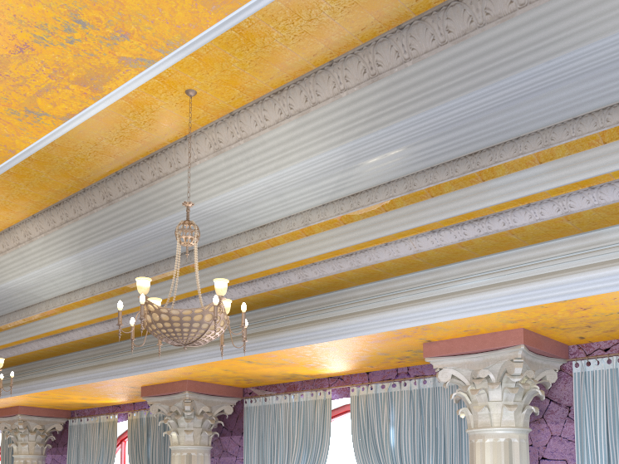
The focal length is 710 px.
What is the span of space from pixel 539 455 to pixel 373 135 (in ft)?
12.3

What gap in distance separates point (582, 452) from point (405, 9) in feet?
14.1

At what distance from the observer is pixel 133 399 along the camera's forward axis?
37.7 feet

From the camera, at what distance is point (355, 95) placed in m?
5.71

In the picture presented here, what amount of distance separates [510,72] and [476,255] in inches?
69.7

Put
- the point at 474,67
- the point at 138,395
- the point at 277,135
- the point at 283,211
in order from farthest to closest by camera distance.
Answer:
the point at 138,395
the point at 283,211
the point at 277,135
the point at 474,67

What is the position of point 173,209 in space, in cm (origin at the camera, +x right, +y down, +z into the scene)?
(-133, -21, 718)

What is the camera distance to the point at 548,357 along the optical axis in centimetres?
705

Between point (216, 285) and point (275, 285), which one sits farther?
point (275, 285)

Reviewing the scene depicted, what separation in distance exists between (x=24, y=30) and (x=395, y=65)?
3.38 m

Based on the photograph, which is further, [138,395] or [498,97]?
[138,395]

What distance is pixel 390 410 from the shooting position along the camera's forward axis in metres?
8.32

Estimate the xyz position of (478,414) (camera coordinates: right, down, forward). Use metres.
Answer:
(1.65, 1.74, 6.74)

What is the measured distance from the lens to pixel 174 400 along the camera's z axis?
971 centimetres

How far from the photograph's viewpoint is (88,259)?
8450mm

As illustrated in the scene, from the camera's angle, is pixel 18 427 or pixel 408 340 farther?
pixel 18 427

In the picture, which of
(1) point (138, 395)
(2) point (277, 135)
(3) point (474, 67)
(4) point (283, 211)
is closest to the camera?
(3) point (474, 67)

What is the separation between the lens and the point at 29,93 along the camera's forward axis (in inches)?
111

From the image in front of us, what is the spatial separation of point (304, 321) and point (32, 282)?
4.07m

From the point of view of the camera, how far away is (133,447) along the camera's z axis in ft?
37.5

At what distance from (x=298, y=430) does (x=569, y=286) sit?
4680 mm

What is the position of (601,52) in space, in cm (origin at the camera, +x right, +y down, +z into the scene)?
(178, -105, 482)

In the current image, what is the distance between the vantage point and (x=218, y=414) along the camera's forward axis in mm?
9933
